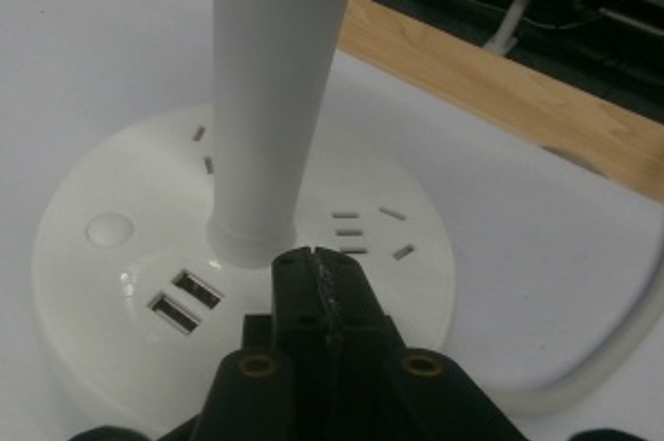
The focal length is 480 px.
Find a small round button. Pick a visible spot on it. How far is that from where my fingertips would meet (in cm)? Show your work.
Where the fingertips would meet: at (301, 292), depth ≈ 11.2 cm
Small round button: at (109, 232), depth ≈ 12.8 cm
Forward = object depth - fingertip depth = 12.8 - 11.2 = 1.6 cm
Right of the fingertips ≈ -5.0 cm
Down from the fingertips ≈ -1.5 cm
Straight-line distance = sqrt(forward^2 + right^2 + down^2) = sqrt(1.6^2 + (-5.0)^2 + (-1.5)^2) = 5.5 cm
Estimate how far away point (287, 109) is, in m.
0.089
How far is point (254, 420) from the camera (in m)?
0.061
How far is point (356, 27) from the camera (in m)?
0.298
